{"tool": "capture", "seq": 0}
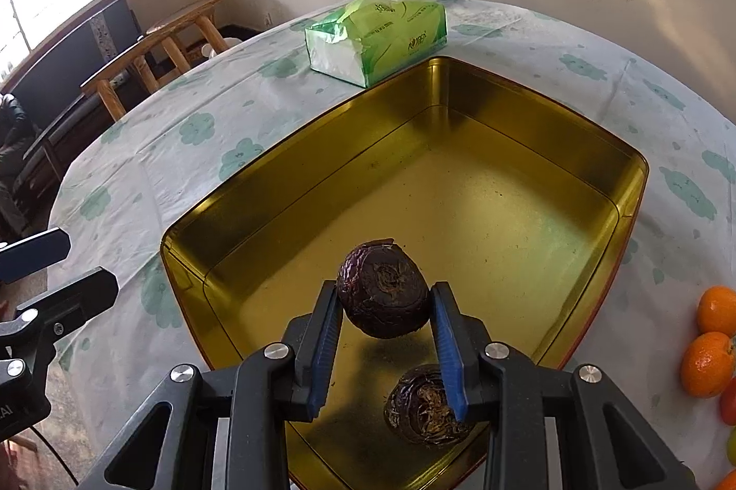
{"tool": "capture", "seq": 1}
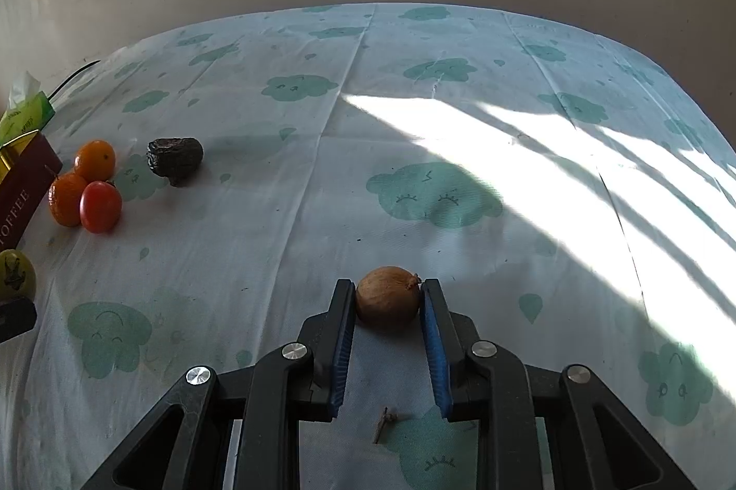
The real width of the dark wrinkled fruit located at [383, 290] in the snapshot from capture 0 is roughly 3.1 centimeters.
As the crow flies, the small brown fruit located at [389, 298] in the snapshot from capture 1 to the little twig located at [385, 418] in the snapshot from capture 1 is 4.6 centimeters.
